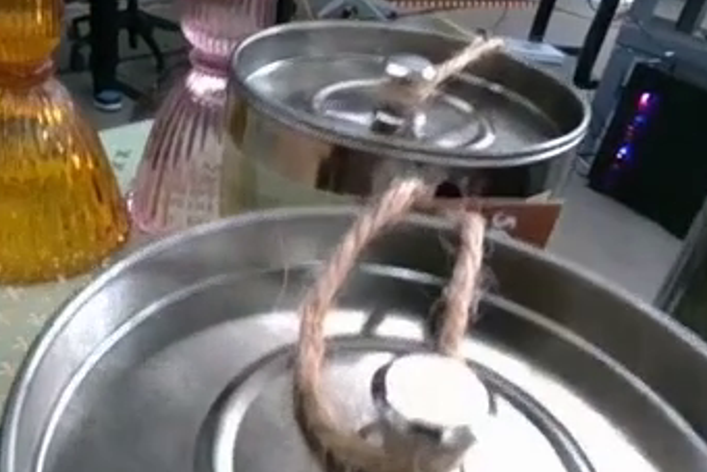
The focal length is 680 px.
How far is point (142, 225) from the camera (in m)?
0.243
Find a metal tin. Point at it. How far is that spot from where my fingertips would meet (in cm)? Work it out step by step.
Where the fingertips would meet: pixel (338, 425), depth ≈ 10.9 cm
Metal tin: pixel (327, 119), depth ≈ 12.1 cm
Forward = object depth - fingertip depth = 12.1 - 10.9 = 1.2 cm
Right of the fingertips ≈ -0.1 cm
Down from the fingertips ≈ -5.3 cm
Total distance = √(forward² + right² + down²) = √(1.2² + (-0.1)² + (-5.3)²) = 5.4 cm
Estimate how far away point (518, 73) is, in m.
0.154
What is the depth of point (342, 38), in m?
0.161
